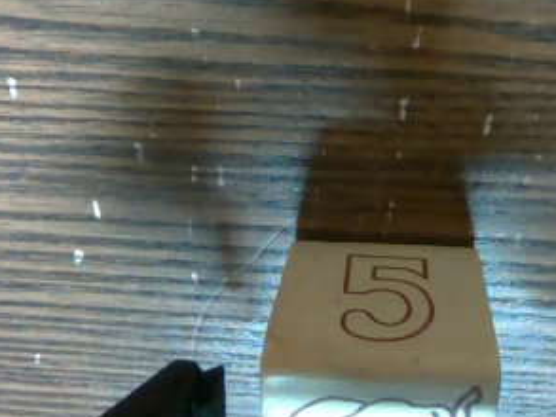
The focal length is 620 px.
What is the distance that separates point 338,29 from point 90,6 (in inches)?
1.39

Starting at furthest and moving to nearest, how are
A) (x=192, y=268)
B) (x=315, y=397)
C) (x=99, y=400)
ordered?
(x=99, y=400)
(x=192, y=268)
(x=315, y=397)

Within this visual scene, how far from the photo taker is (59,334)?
0.12m

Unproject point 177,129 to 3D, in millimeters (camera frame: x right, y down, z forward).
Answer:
(-15, -12, 98)

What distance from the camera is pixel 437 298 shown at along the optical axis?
0.09 meters

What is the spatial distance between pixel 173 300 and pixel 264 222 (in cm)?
2.4

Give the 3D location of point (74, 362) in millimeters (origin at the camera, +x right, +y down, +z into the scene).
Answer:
(-38, 29, 127)

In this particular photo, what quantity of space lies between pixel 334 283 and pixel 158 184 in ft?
0.11

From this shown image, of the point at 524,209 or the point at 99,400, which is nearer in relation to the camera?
the point at 524,209

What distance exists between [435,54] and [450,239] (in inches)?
1.24

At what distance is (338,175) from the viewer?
97 millimetres

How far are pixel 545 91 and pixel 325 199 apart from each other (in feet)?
0.12

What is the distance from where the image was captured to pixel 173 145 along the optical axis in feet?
0.33

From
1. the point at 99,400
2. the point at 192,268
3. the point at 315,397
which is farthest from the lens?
the point at 99,400

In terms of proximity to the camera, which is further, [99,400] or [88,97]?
[99,400]

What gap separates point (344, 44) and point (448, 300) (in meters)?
0.04

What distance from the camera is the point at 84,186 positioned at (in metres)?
0.11

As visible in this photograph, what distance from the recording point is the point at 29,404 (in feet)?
0.44

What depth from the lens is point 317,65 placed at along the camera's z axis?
89 mm

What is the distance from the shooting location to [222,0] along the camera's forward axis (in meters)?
0.09

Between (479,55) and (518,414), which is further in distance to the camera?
(518,414)

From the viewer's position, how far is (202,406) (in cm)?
10.0

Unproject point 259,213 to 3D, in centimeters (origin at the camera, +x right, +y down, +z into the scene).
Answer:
(-0.3, 0.1, 10.3)
